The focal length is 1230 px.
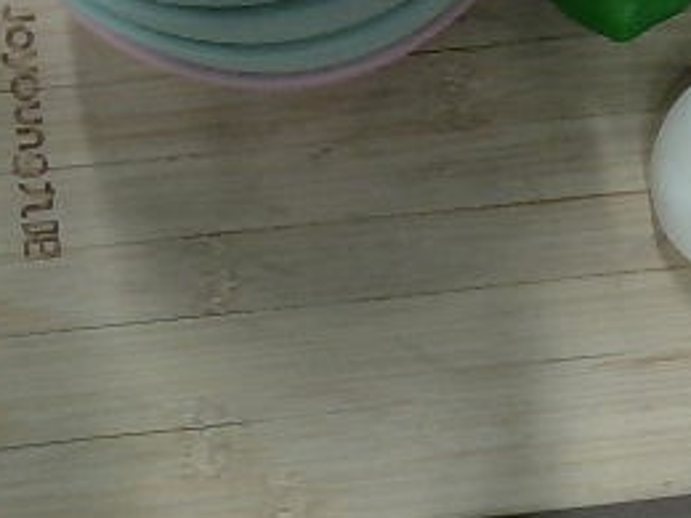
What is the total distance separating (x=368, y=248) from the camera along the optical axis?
13.53 inches

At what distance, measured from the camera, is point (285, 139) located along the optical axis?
348mm

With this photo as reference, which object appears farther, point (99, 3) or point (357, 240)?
point (357, 240)

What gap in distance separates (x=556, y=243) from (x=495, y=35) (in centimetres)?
6.0

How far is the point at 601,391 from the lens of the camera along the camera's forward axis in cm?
33.7

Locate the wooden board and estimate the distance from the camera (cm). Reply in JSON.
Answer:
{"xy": [540, 296], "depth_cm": 34.0}

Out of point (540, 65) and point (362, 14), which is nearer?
point (362, 14)

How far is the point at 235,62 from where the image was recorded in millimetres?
276

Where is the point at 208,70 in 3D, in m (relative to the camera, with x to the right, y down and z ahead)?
(-0.031, -0.042, 0.286)

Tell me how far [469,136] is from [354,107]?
1.29 inches

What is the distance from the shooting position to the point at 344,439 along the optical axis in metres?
0.339

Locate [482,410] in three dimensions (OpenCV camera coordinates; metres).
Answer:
(0.038, 0.042, 0.338)

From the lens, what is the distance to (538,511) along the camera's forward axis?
350 millimetres

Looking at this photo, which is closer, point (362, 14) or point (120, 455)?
point (362, 14)

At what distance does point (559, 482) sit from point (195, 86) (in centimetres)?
14.9

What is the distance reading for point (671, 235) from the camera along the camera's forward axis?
0.329 m

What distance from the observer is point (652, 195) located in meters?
0.333

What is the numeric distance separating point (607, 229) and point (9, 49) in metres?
0.173
